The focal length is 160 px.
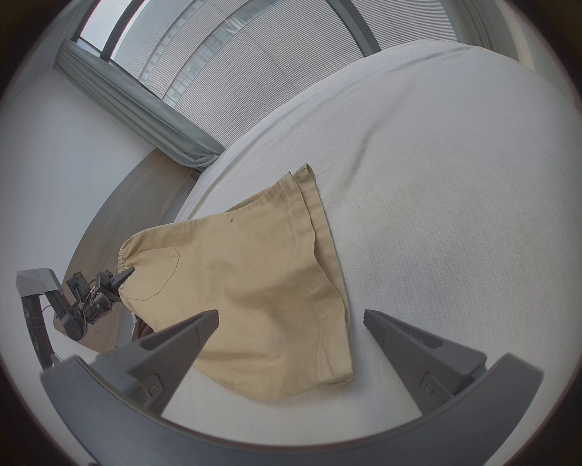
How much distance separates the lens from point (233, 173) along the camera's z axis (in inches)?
19.03

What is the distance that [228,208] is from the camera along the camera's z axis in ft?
1.142

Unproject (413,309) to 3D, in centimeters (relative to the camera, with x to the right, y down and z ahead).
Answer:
(7.6, 4.7, 7.6)

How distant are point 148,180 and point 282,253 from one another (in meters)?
1.290

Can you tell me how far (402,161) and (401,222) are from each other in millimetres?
71

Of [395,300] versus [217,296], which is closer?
[395,300]

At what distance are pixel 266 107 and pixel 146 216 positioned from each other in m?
1.127

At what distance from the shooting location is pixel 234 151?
777 millimetres

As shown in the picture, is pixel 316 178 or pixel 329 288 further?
pixel 316 178

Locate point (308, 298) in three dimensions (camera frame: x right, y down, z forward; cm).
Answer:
(1.5, 5.3, 12.3)

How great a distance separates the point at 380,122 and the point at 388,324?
0.248 metres

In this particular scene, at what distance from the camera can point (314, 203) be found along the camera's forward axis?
0.177 meters

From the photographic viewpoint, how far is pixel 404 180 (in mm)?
120

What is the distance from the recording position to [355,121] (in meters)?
0.215

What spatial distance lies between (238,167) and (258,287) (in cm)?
46.6

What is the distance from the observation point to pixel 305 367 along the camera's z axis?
0.096 meters

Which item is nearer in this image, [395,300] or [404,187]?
[395,300]

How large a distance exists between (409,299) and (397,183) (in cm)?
10.0

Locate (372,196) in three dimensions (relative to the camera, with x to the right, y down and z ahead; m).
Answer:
(0.076, -0.034, 0.135)

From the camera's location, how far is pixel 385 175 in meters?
0.135

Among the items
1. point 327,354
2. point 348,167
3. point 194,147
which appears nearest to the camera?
point 327,354

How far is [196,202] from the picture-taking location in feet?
2.263

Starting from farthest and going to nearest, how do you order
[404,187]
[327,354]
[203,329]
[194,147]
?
[194,147] > [404,187] > [327,354] > [203,329]
